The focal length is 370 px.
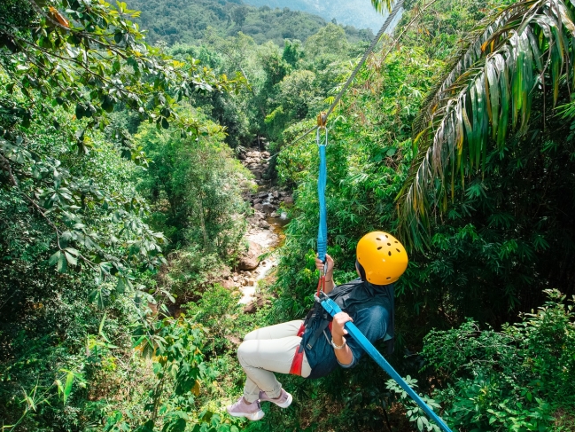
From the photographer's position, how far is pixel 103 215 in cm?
530

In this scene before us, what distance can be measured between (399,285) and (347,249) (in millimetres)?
753

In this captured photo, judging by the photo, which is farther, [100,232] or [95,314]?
[95,314]

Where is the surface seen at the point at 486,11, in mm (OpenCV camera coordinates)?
(2560, -2609, 4501)

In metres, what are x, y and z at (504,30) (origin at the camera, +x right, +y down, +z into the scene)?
(1.44, -1.23, 2.33)

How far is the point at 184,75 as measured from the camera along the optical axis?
3.57 meters

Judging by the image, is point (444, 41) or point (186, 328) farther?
point (444, 41)

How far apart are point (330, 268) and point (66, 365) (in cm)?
383

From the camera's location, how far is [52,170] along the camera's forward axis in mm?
3353

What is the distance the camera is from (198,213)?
47.3ft

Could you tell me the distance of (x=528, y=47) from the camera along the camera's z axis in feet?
6.60

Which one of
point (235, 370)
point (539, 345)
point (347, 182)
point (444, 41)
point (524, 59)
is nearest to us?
point (524, 59)

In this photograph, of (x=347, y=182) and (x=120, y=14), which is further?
(x=347, y=182)

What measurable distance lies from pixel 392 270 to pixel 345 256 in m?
2.13

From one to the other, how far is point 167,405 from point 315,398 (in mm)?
2344

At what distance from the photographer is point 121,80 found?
11.8 feet

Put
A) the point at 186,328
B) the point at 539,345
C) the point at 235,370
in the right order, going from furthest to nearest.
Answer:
the point at 235,370
the point at 186,328
the point at 539,345

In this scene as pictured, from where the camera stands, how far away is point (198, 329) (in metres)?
3.76

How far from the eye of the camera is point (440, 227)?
12.7ft

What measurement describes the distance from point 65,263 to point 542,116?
15.2ft

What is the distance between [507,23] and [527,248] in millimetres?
2267

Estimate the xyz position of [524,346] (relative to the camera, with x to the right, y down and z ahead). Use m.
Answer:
(2.12, 1.15, 3.21)

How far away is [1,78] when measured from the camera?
637 centimetres
